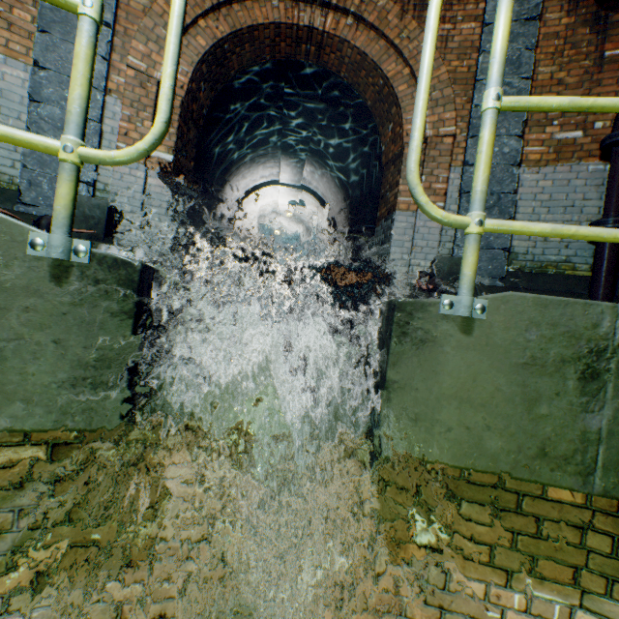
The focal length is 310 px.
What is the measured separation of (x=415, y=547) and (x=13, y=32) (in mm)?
6039

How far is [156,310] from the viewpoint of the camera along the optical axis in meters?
1.48

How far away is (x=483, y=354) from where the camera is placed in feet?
3.86

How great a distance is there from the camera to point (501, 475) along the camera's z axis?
45.5 inches

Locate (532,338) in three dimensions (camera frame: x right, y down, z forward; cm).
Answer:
(83, 11, 115)

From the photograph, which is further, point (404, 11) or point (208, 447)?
point (404, 11)

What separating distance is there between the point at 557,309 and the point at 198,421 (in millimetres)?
1566

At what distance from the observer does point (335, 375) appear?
152cm

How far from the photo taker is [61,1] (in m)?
0.96

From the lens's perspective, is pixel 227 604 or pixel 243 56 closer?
pixel 227 604

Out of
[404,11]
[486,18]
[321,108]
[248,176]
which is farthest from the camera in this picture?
[248,176]

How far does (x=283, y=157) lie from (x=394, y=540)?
1044 centimetres

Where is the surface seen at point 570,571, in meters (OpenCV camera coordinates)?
(1.18, 1.19, 1.41)

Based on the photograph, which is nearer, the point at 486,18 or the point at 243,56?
the point at 486,18

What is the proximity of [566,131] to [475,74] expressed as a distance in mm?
1455

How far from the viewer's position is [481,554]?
4.83 ft

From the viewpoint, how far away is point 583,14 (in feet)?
13.4

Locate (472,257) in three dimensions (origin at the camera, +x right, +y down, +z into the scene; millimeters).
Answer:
(603, -191, 1145)

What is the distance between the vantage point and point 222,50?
180 inches

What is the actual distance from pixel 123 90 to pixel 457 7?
487cm

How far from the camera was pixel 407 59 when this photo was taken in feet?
14.8

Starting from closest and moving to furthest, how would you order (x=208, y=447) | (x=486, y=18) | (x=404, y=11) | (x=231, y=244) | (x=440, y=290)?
1. (x=208, y=447)
2. (x=440, y=290)
3. (x=486, y=18)
4. (x=404, y=11)
5. (x=231, y=244)

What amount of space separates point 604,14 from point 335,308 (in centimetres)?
513
